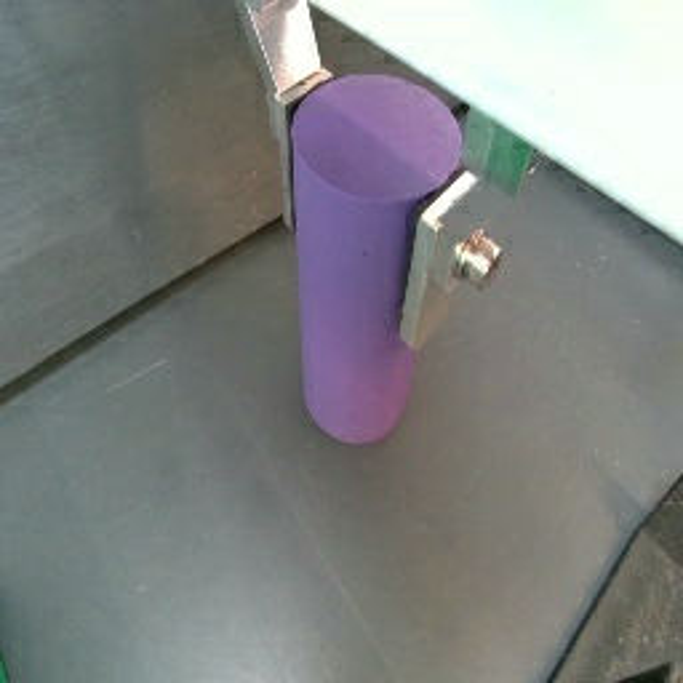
Tell me: the spot at pixel 569,220 or the spot at pixel 465,62, which is nearer the camera? Reply in plain English.
=> Measured from the camera, the closer of the spot at pixel 569,220 and the spot at pixel 465,62 is the spot at pixel 465,62.
Find the distance between the spot at pixel 30,190 and the camera. Reply in plain English.
=> The depth of the spot at pixel 30,190 is 0.192 meters.
Depth-wise, the spot at pixel 97,433 or the spot at pixel 492,649: which comes first? Reply in plain English.
=> Weighing the spot at pixel 97,433 against the spot at pixel 492,649 for camera distance, the nearer is the spot at pixel 492,649.
the spot at pixel 390,644 vs the spot at pixel 273,508, which is further away
Reply in plain English.
=> Of the two, the spot at pixel 390,644 and the spot at pixel 273,508, the farther is the spot at pixel 273,508.
How far off is the spot at pixel 30,190 from the spot at pixel 465,62? Reply in plain English.
=> The spot at pixel 30,190 lies at a distance from the spot at pixel 465,62 of about 0.204 meters.
Length of the straight line joining the spot at pixel 569,220 and the spot at pixel 273,508? Reply in plain English.
=> The spot at pixel 569,220 and the spot at pixel 273,508 are 0.222 meters apart.
